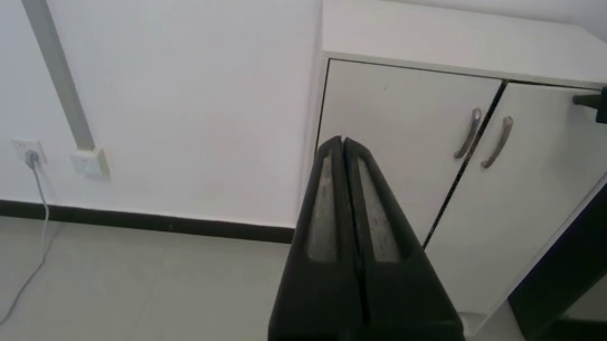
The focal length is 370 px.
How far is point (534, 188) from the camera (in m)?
0.528
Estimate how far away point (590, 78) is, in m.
0.428
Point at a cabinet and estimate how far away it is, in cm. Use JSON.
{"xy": [460, 44], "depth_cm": 46.4}
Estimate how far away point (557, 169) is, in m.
0.504
